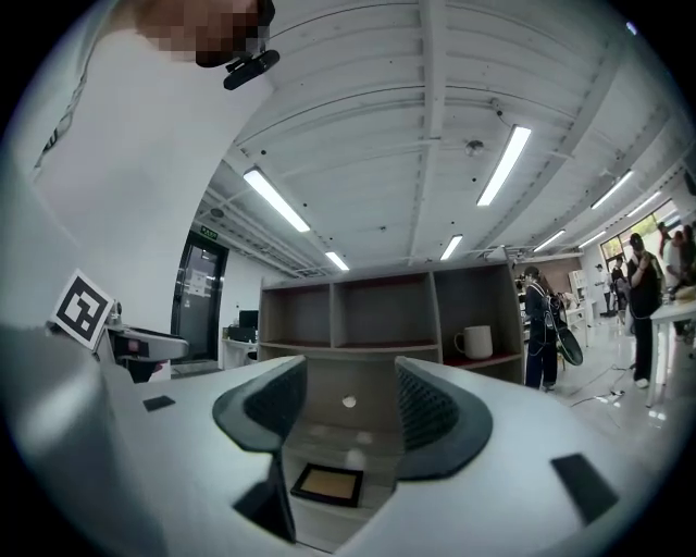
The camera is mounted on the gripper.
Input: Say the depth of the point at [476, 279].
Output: 51 cm
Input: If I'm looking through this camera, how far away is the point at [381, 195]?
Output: 228 cm
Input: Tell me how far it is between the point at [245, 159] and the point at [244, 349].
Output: 347 cm
